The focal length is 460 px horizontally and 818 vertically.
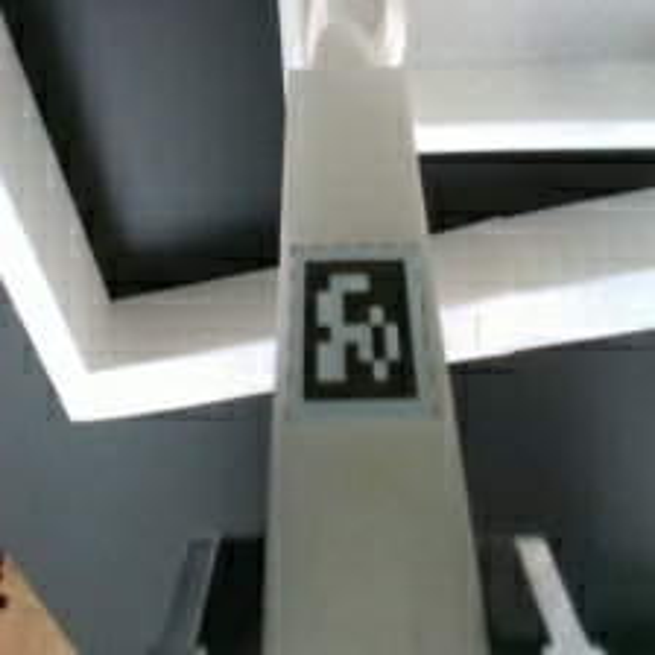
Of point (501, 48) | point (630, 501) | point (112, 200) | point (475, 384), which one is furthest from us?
point (630, 501)

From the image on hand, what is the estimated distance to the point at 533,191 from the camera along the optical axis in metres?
0.214

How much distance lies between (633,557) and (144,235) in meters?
0.346

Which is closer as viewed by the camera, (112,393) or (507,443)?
(112,393)

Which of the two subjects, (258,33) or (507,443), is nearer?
(258,33)

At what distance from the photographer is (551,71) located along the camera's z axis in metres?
0.184

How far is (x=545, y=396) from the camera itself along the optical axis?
271mm

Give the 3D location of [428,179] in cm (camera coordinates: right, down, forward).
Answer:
(4.5, -3.7, 21.5)

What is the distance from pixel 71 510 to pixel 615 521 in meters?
0.381

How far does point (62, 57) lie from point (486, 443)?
0.253m

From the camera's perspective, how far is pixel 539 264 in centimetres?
20.4

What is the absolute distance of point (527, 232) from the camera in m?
0.213

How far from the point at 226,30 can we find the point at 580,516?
28.2 cm

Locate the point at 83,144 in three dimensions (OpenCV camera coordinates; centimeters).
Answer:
(-11.5, -4.6, 21.5)

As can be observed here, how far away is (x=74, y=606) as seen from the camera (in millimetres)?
393

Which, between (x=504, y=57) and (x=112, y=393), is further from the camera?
(x=112, y=393)

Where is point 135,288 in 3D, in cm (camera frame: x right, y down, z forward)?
(-10.5, -1.0, 24.8)

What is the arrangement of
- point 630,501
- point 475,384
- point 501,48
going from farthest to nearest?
point 630,501 → point 475,384 → point 501,48

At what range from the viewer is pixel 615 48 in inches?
7.26

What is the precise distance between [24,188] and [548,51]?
0.220 m

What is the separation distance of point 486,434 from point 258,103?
178mm

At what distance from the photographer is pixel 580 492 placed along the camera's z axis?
304 millimetres

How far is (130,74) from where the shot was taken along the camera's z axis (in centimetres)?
20.0
